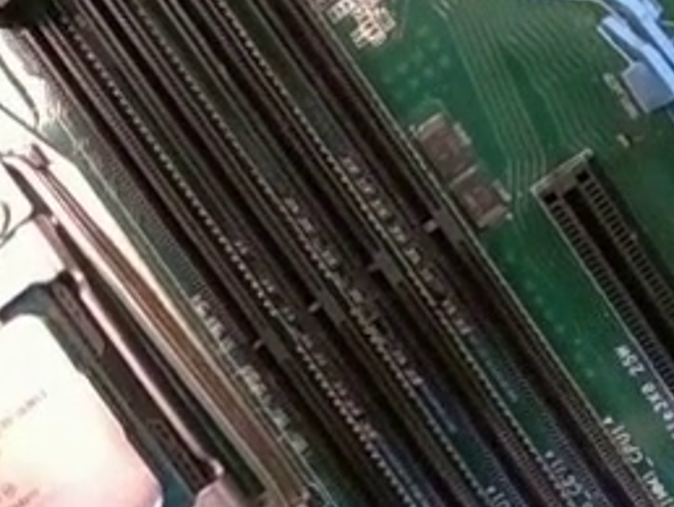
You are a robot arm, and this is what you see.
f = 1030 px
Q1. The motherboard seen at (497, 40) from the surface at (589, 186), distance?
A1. about 2.5 centimeters

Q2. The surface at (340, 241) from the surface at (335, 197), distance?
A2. about 0.6 centimeters

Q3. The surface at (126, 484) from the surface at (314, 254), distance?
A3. about 4.7 centimeters

